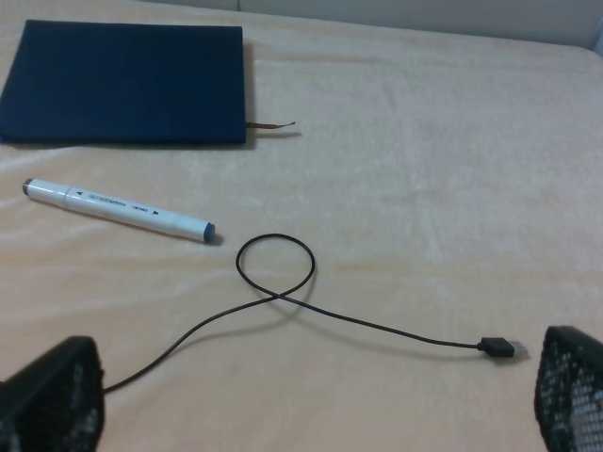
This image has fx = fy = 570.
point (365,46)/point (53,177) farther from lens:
Point (365,46)
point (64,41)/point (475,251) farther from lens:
Point (64,41)
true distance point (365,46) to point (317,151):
179 mm
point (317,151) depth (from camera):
515 mm
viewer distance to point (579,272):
452 mm
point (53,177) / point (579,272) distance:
425 mm
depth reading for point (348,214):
470 mm
